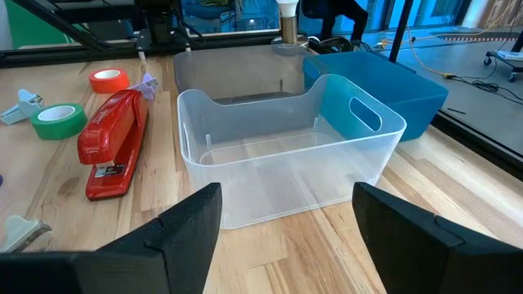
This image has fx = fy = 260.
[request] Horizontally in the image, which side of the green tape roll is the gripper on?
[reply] Right.
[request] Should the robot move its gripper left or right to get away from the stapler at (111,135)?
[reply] Right.
